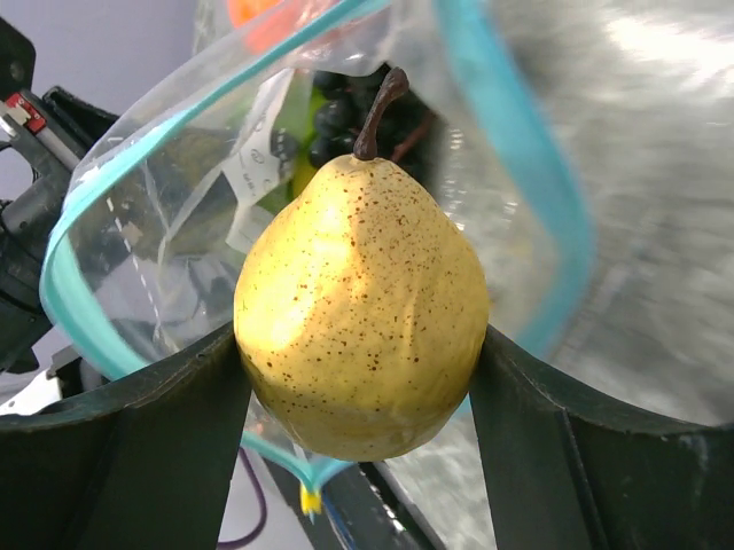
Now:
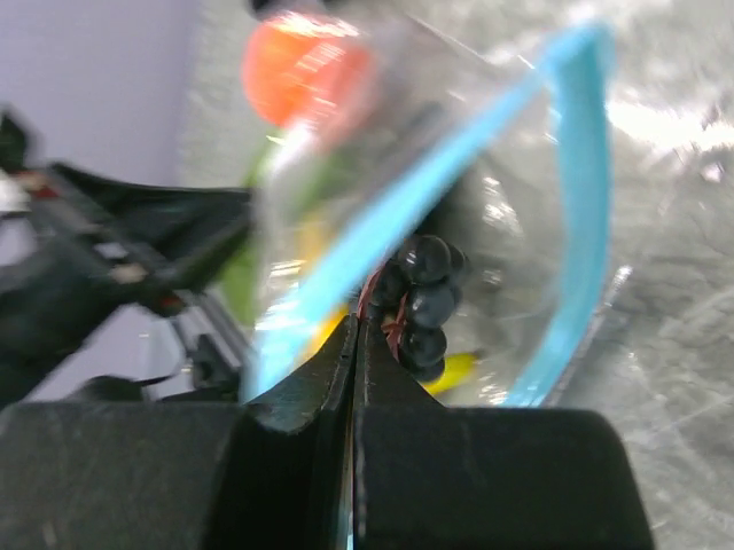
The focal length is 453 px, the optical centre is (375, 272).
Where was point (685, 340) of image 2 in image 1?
[719, 296]
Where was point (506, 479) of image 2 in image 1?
on the gripper
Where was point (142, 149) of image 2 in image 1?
[150, 85]
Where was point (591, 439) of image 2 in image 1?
on the gripper
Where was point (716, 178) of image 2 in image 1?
out of view
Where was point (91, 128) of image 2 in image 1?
[94, 63]
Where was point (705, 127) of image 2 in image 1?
out of view
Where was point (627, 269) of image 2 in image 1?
[657, 213]
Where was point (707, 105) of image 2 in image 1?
out of view
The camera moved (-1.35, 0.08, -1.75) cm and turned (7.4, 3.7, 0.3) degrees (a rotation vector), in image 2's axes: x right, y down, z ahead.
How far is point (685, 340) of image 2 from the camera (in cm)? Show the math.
Match in image 1: (719, 296)
Lens distortion: small
Without the rotation = (719, 296) rotated by (-7.4, -3.7, -0.3) degrees = (680, 351)
Shift in y = 351 - 340 = 11 px
Pixels from centre = 351 - 272 = 79 px
Depth = (focal length * move down - pixels from centre * move ahead) / shift = (453 * 0.08 - 79 * (-1.75)) / 11 = (36.24 - (-138.25)) / 11 = 174.49 / 11 = 15.9 cm
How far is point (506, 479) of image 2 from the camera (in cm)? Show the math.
Match in image 1: it moves with the camera, so can't triangulate
Estimated depth ≈ 3.1 cm
